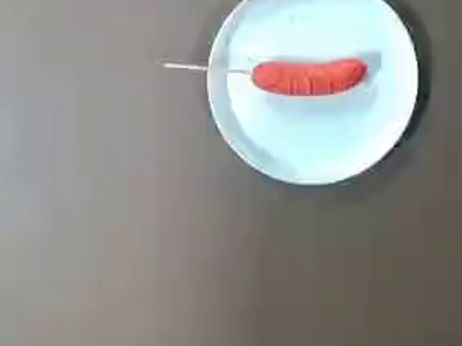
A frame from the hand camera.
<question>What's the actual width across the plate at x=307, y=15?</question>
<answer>7.3 inches</answer>
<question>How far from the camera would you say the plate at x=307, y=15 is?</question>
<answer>22.2 inches</answer>
